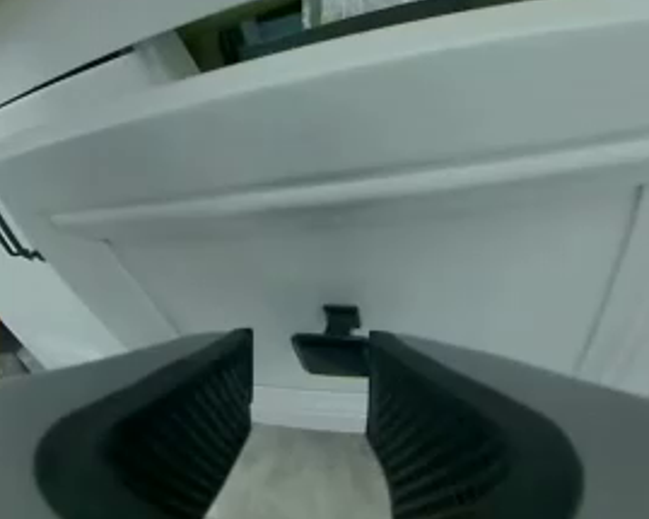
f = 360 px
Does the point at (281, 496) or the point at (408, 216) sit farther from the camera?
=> point at (281, 496)
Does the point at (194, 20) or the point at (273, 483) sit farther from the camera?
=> point at (273, 483)
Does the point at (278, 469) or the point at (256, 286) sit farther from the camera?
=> point at (278, 469)
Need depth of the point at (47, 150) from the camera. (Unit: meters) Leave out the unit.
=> 0.107
